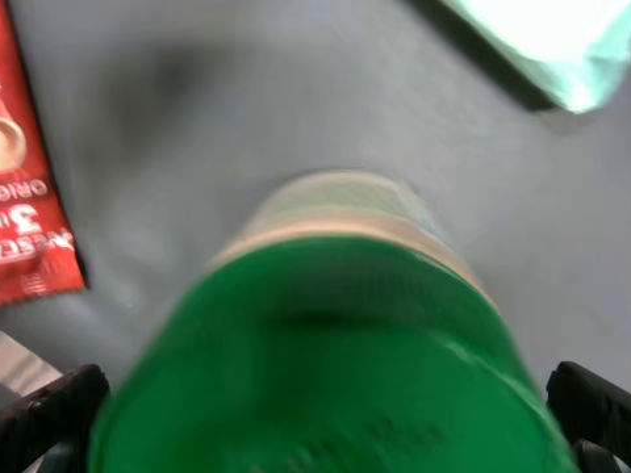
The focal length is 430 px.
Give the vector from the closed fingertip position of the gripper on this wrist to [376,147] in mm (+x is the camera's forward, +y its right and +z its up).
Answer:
(28, 15, 60)

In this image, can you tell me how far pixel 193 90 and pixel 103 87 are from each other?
27mm

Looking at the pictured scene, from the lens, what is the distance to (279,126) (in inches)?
4.90

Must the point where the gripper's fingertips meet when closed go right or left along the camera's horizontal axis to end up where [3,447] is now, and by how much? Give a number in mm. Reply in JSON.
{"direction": "left", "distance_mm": 50}

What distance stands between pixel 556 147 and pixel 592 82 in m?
0.027

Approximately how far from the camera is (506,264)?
0.130m

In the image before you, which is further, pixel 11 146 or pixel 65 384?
pixel 11 146

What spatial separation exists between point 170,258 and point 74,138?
4.6 cm

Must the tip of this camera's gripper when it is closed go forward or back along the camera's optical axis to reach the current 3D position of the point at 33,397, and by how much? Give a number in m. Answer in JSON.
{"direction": "back", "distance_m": 0.018}

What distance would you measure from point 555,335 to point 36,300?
6.78 inches

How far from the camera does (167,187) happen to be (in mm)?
134

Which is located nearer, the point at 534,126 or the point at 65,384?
the point at 65,384

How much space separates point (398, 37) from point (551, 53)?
0.039 m

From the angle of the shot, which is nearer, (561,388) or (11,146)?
(561,388)

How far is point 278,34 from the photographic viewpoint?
0.116 m

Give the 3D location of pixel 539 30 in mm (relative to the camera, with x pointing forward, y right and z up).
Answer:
(89, 48, 44)

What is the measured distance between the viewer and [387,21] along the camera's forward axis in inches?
4.43

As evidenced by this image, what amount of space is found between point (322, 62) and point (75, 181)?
0.085 metres

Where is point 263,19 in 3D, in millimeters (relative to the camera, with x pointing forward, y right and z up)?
(116, -14, 59)

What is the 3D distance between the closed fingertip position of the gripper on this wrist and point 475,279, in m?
0.063

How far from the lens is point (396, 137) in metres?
0.122

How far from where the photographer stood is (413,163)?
0.124 m

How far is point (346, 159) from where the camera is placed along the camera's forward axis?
125 mm

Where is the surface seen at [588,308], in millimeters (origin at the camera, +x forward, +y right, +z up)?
(132, 87, -23)

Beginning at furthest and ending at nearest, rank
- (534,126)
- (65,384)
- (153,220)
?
(153,220), (534,126), (65,384)

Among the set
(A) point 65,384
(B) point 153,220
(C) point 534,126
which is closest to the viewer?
(A) point 65,384

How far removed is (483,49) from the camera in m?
0.112
